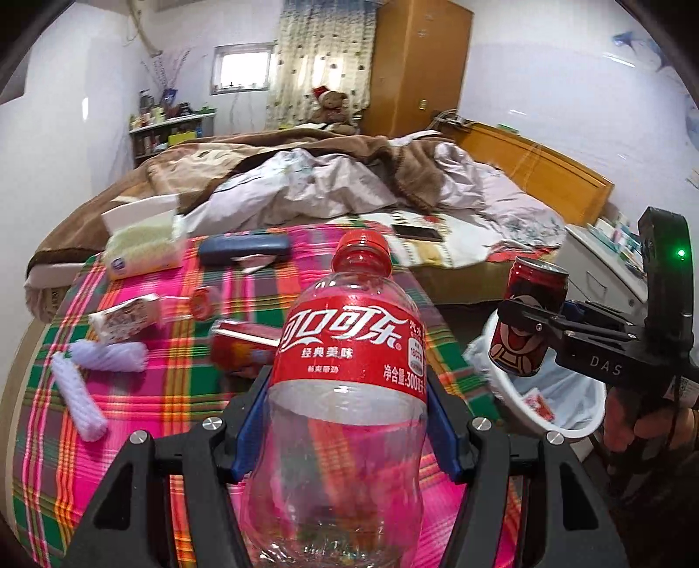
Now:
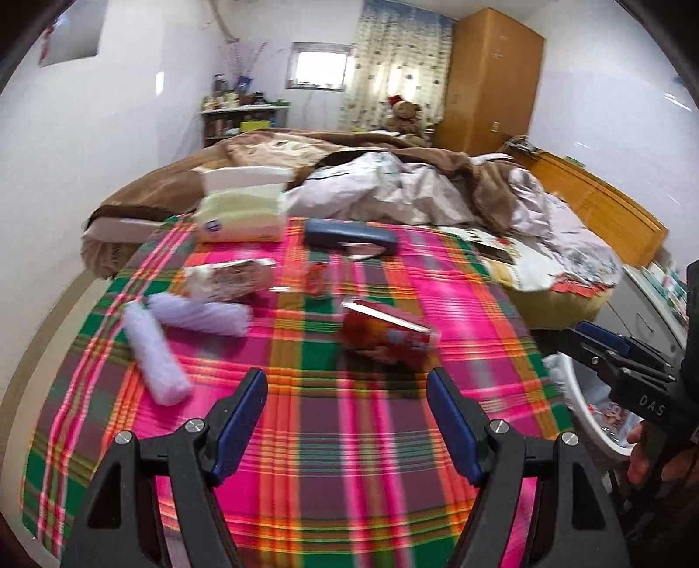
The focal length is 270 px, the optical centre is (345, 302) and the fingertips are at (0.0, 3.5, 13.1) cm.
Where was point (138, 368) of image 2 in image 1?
[69, 412]
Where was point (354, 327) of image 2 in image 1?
[222, 352]
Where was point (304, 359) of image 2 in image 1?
[192, 385]
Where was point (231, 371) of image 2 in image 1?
[136, 404]
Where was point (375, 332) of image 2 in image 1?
[241, 354]
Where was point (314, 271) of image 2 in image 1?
[199, 296]
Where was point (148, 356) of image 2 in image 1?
[72, 401]
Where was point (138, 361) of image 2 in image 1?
[68, 406]
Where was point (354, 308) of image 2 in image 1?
[222, 333]
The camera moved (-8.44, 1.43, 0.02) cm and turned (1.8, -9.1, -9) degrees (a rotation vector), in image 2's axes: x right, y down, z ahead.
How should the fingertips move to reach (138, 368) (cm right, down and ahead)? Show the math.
In image 1: (69, 412)
Lens distortion: too large to triangulate
Estimated depth ≈ 19.6 cm
Right of the camera ≈ -19.8 cm
Down from the camera ≈ 6.2 cm
Offset = (right, down, depth) − fingertips = (-19.8, 6.2, 19.6) − (0.0, 3.5, 13.1) = (-19.8, 2.7, 6.5) cm
If I closed now, would that point be between the fingertips? no
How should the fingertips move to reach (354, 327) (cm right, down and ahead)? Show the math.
In image 1: (222, 352)
Lens distortion: too large to triangulate
Estimated depth ≈ 22.7 cm
Right of the camera = (x − centre x) × depth ÷ focal length = (354 − 345) × 22.7 ÷ 270 = 0.8 cm
Down from the camera = (y − centre y) × depth ÷ focal length = (327 − 302) × 22.7 ÷ 270 = 2.1 cm
Offset = (right, down, depth) − fingertips = (0.8, 2.1, 22.7) − (0.0, 3.5, 13.1) = (0.8, -1.4, 9.6) cm
If I closed now, would that point be between the fingertips? no
